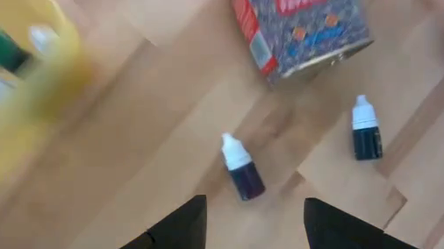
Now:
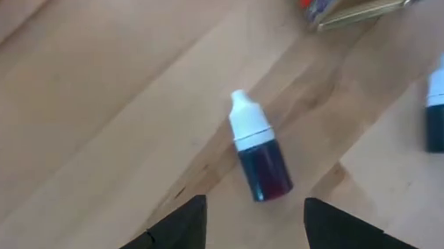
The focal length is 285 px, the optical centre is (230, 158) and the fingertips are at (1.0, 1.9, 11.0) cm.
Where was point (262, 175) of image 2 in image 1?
[244, 184]
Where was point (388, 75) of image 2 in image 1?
[325, 112]
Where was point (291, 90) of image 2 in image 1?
[261, 128]
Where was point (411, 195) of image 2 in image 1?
[347, 189]
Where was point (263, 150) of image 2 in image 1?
[244, 169]
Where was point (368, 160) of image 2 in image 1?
[317, 168]
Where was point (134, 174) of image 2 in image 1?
[165, 190]
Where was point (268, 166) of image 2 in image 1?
[247, 178]
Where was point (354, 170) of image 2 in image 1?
[308, 175]
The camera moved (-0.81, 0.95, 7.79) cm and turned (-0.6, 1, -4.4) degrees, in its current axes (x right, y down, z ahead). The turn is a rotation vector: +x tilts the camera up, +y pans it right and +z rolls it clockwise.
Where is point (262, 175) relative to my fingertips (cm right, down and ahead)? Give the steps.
Same point in image 1: (244, 184)
Lens distortion: small
Without the rotation = (244, 184) rotated by (0.6, -1, 4.4) degrees = (237, 182)
Parallax in x = 237 - 262 = -25 px
Pixels from centre = 237 - 230 = 7 px
Depth = (focal length × move right - pixels from centre × move ahead) / parallax = (285 × (-0.81) - 7 × 7.79) / (-25) = (-230.85 - 54.53) / (-25) = -285.38 / (-25) = 11.4 cm
Right of the camera = (x - centre x) × depth / focal length = (262 - 230) × 11.4 / 285 = 1.3 cm
Down from the camera = (y - centre y) × depth / focal length = (175 - 158) × 11.4 / 285 = 0.7 cm
Offset = (right, down, depth) - fingertips = (1.3, 0.7, 11.4) - (1.0, 1.9, 11.0) = (0.3, -1.2, 0.4) cm
Would closing now pinch that exact spot? maybe
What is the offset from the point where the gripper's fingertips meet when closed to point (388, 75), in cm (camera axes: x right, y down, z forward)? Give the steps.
Same point in image 1: (325, 112)
Lens distortion: small
Without the rotation = (325, 112) rotated by (0.6, -1, 4.4) degrees = (323, 116)
Parallax in x = 323 - 388 = -65 px
Pixels from centre = 323 - 230 = 93 px
Depth = (focal length × move right - pixels from centre × move ahead) / parallax = (285 × (-0.81) - 93 × 7.79) / (-65) = (-230.85 - 724.47) / (-65) = -955.32 / (-65) = 14.7 cm
Right of the camera = (x - centre x) × depth / focal length = (388 - 230) × 14.7 / 285 = 8.1 cm
Down from the camera = (y - centre y) × depth / focal length = (75 - 158) × 14.7 / 285 = -4.3 cm
Offset = (right, down, depth) - fingertips = (8.1, -4.3, 14.7) - (1.0, 1.9, 11.0) = (7.1, -6.2, 3.7) cm
Would closing now pinch that exact spot? no
